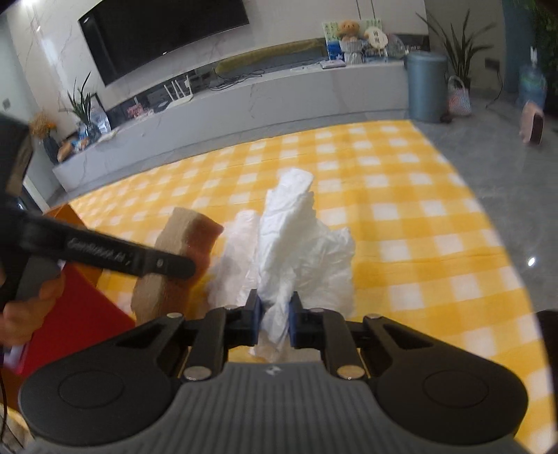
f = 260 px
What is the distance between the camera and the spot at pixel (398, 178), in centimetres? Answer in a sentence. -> From the viewpoint of this photo, the spot at pixel (398, 178) is 31.9 centimetres away.
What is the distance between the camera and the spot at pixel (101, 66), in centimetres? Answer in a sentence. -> From the viewpoint of this photo, the spot at pixel (101, 66) is 133.9 centimetres away.
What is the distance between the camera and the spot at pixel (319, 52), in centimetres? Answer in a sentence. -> From the viewpoint of this photo, the spot at pixel (319, 52) is 142.4 centimetres away.
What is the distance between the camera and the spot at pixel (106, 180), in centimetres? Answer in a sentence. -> From the viewpoint of this photo, the spot at pixel (106, 180) is 181.8 centimetres away.
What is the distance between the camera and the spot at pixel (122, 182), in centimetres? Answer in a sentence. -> From the viewpoint of this photo, the spot at pixel (122, 182) is 54.9 centimetres away.
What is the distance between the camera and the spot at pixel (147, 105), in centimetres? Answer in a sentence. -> From the viewpoint of this photo, the spot at pixel (147, 105) is 172.2 centimetres away.
